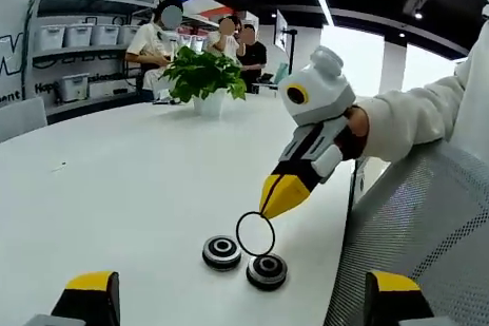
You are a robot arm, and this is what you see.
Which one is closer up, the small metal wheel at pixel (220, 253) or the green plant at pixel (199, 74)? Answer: the small metal wheel
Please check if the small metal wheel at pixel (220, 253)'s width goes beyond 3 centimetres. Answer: yes
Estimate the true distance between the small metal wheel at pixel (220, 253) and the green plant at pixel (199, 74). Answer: about 0.777 metres
